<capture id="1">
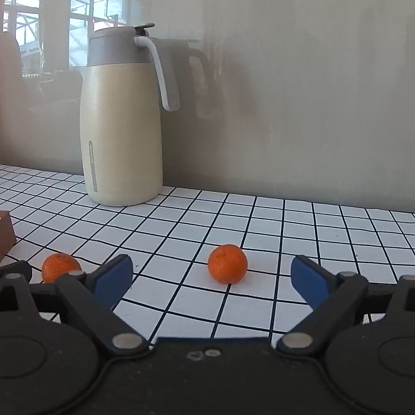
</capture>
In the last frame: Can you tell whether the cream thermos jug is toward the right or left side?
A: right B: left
B
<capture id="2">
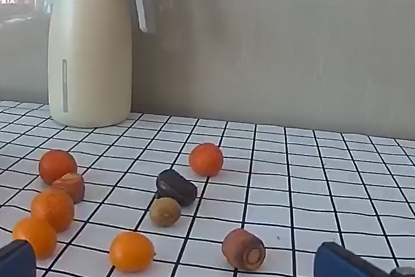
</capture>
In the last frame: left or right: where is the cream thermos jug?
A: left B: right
A
